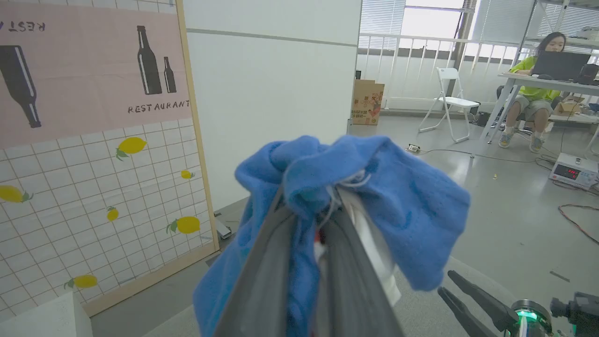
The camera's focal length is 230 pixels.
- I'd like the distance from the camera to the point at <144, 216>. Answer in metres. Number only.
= 0.767
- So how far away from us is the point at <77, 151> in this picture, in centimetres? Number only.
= 58.7
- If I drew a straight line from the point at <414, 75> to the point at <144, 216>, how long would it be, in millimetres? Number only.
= 4116
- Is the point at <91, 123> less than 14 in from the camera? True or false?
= False
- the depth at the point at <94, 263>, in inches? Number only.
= 27.9
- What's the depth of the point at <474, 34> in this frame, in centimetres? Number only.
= 337.0
